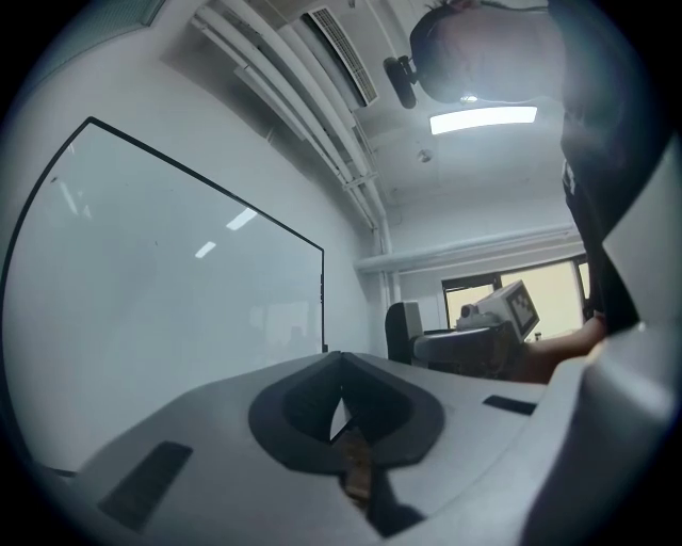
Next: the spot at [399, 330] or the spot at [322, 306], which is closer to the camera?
The spot at [399, 330] is nearer the lens.
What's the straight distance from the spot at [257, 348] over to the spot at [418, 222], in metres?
Approximately 2.63 m.
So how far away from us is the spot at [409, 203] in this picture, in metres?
2.51 m from the camera.
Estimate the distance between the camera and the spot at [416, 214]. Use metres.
Maybe 2.42 m.
